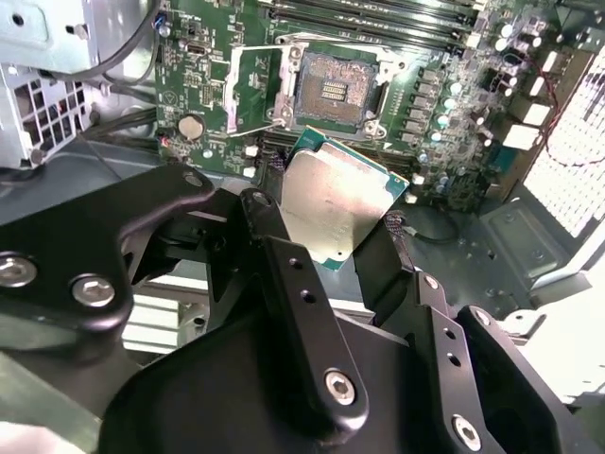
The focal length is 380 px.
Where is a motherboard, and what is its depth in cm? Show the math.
Pixel: (436, 87)
Edges: (159, 105), (558, 105)
Size in the image = 558 - 159 = 399 px
True size ≈ 31.4 cm
Distance from the camera = focal length × true size / size in the image = 380 × 31.4 / 399 = 29.9 cm
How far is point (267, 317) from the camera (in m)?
0.08
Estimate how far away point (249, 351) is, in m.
0.07
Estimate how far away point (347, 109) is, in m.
0.31
